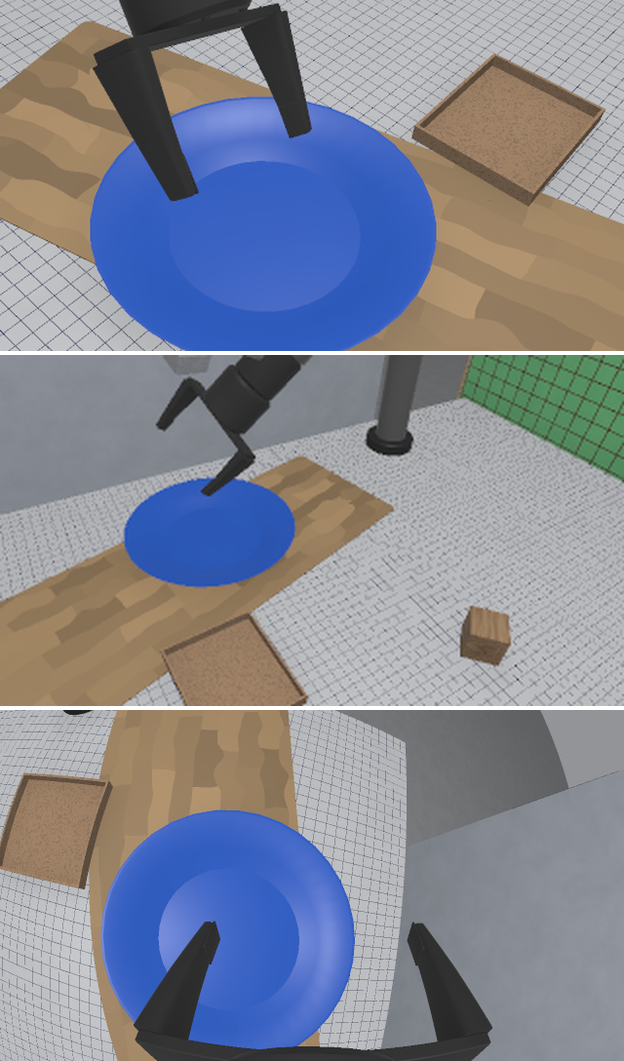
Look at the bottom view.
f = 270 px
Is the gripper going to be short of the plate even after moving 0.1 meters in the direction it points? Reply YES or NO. NO
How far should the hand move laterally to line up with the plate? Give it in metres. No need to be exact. Left by 0.05 meters
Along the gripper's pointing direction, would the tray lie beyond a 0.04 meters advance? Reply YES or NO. YES
